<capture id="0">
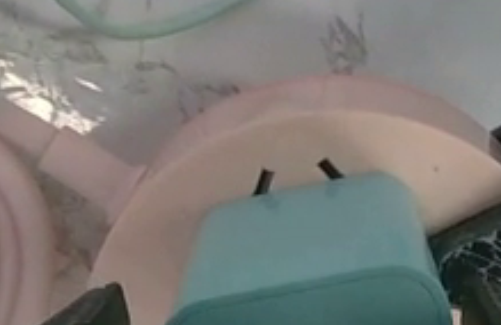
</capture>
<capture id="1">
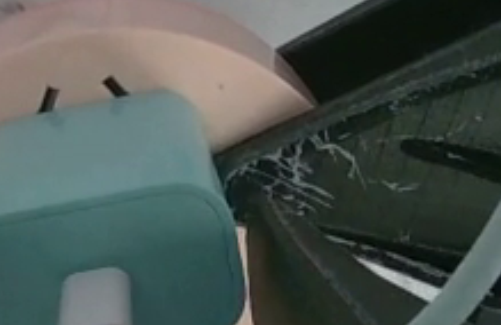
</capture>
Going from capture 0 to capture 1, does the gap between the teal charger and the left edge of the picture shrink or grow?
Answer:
shrink
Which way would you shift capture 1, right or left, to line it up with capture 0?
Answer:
right
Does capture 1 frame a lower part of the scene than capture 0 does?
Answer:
yes
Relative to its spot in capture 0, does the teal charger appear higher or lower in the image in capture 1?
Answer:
higher
